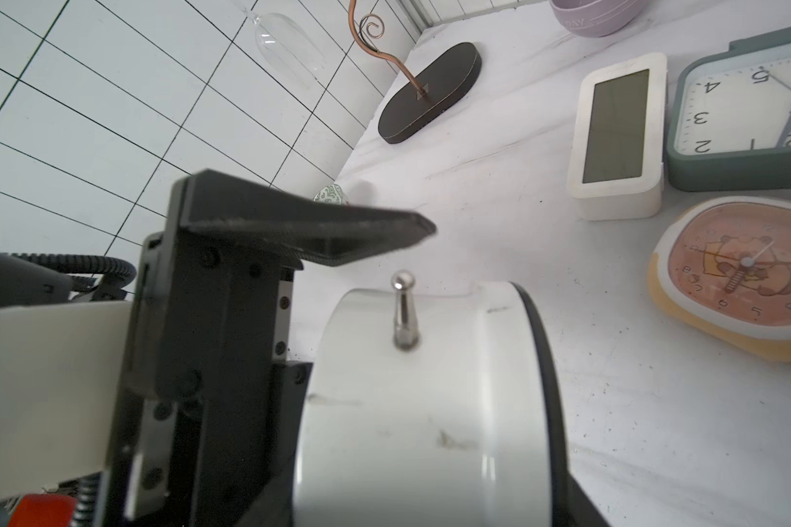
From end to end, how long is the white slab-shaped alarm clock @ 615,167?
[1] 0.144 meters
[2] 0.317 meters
1
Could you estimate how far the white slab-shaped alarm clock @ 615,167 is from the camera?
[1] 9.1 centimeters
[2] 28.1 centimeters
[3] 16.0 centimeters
2
